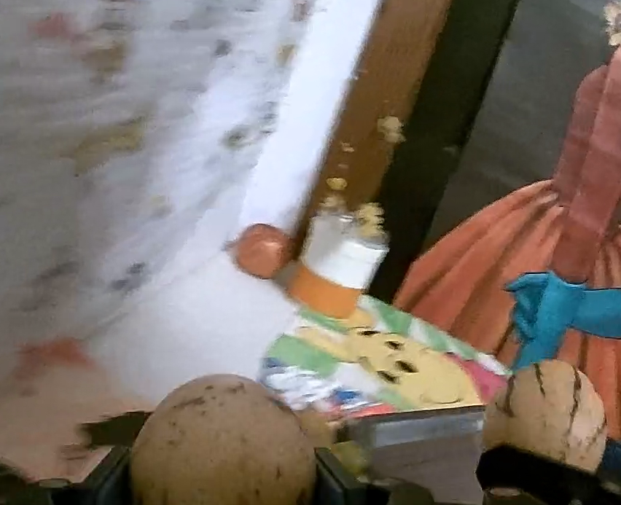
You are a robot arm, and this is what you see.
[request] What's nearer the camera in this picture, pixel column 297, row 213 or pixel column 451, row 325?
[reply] Pixel column 297, row 213
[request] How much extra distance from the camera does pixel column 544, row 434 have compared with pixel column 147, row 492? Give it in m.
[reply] 0.062 metres
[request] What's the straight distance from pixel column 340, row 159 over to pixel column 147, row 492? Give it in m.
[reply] 0.547 metres
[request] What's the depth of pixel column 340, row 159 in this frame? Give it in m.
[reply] 0.629 metres
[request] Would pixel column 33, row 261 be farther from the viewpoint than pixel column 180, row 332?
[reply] No
